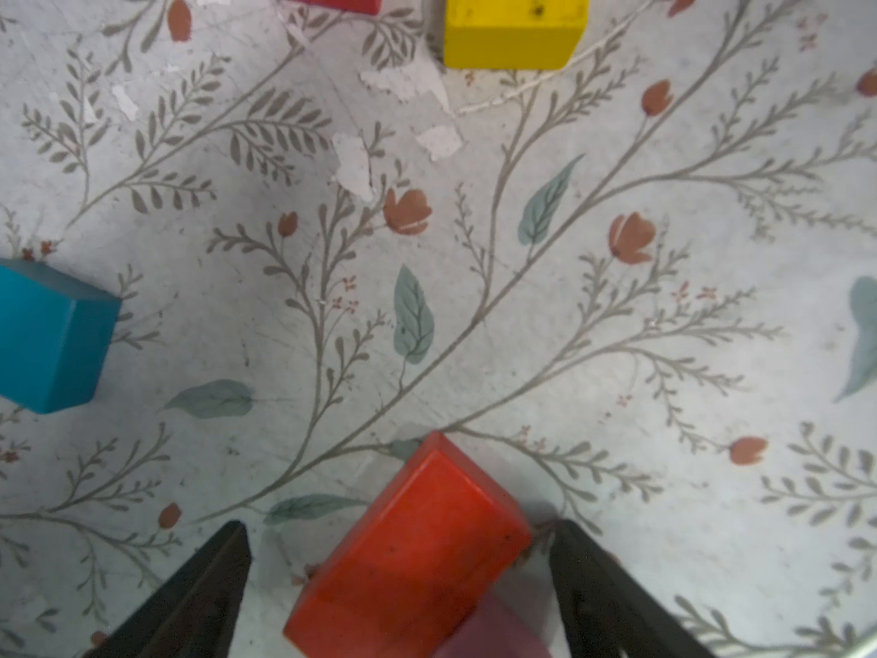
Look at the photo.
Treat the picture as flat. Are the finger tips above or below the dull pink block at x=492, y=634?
In the picture, the finger tips are above the dull pink block at x=492, y=634.
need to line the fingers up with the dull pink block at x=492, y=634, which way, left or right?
Looks like right.
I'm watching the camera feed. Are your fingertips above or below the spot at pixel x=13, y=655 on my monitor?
In the image, the fingertips are above the spot at pixel x=13, y=655.
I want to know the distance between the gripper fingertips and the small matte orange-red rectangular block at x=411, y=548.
Estimated at 0.3 inches.
